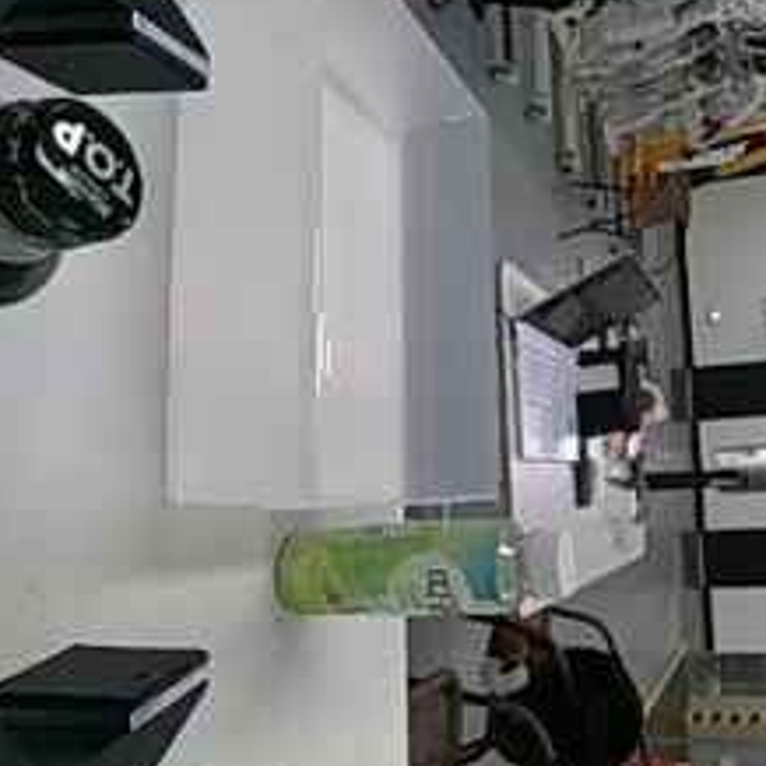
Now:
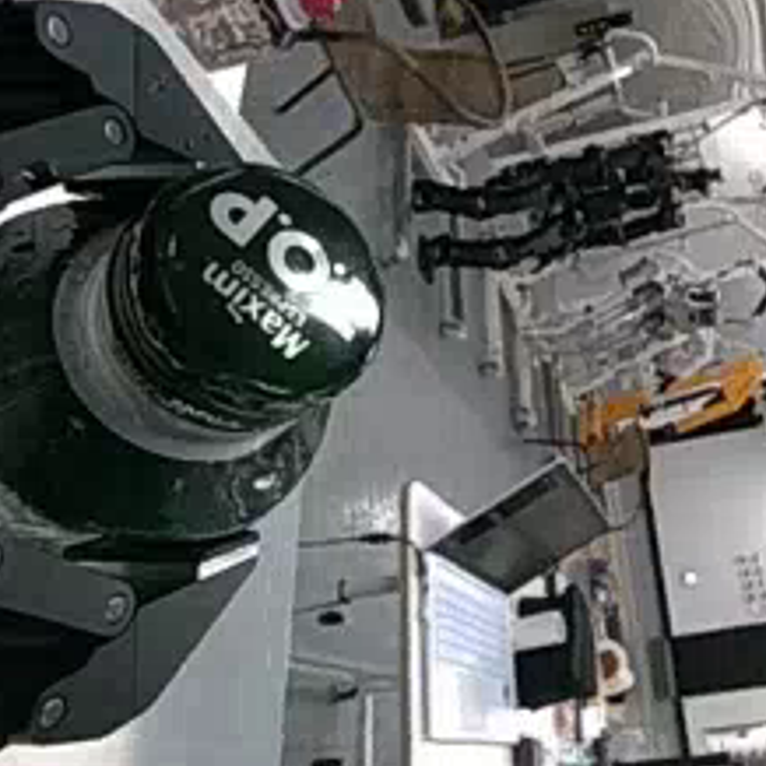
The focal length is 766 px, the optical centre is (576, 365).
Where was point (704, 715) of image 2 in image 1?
[717, 435]
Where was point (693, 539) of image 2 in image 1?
[723, 279]
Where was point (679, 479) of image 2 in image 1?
[716, 222]
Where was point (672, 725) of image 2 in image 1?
[688, 443]
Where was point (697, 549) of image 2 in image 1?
[726, 289]
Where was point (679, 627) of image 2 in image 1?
[702, 359]
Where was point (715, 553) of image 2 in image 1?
[742, 293]
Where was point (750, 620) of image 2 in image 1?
out of view
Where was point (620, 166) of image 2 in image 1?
out of view
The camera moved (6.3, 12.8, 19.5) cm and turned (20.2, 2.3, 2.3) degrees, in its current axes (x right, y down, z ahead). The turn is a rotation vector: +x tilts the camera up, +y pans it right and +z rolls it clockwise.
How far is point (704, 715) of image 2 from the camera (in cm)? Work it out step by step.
Match in image 1: (717, 435)
Lens distortion: small
Without the rotation = (717, 435) rotated by (-20.2, -2.3, -2.3) degrees = (706, 721)
Parallax in y = 721 - 715 = 6 px, too small to triangulate
Depth: about 721.3 cm
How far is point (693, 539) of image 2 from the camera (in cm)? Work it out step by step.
Match in image 1: (723, 279)
Lens distortion: small
Without the rotation = (723, 279) rotated by (-20.2, -2.3, -2.3) degrees = (696, 547)
Parallax in y = 547 - 539 = 8 px, too small to triangulate
Depth: about 775.0 cm
